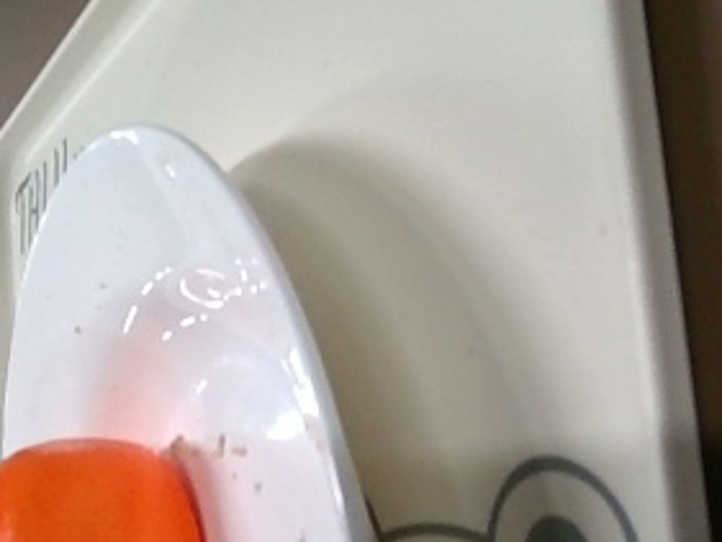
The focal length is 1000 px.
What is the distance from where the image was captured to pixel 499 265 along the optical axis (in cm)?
17.3

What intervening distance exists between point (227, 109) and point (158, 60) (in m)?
0.055

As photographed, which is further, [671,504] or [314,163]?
[314,163]

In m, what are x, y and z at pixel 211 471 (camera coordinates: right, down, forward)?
(-0.038, 0.052, 0.255)

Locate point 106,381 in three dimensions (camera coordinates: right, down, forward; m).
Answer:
(-0.074, 0.033, 0.293)

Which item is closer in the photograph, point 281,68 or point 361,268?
point 361,268

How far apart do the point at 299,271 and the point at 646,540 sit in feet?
0.374

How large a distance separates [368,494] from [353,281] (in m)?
0.045

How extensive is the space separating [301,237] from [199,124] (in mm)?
70

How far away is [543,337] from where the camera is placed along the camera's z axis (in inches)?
6.39

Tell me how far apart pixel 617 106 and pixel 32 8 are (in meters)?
0.355

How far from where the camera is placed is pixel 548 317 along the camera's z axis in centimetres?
16.2

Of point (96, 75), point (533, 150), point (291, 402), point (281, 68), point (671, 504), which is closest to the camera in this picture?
point (671, 504)

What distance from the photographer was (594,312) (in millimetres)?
153

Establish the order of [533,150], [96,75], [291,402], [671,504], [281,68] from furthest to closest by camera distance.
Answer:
[96,75], [281,68], [291,402], [533,150], [671,504]

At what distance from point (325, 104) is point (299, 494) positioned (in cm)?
8.6

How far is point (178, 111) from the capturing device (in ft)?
0.974

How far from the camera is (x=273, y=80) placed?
246 millimetres

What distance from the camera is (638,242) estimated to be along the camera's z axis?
14.2 centimetres

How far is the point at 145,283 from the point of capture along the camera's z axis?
0.866 feet

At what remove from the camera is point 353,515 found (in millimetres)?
156

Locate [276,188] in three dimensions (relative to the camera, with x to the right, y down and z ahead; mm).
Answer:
(-20, -19, 244)

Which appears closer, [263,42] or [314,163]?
[314,163]
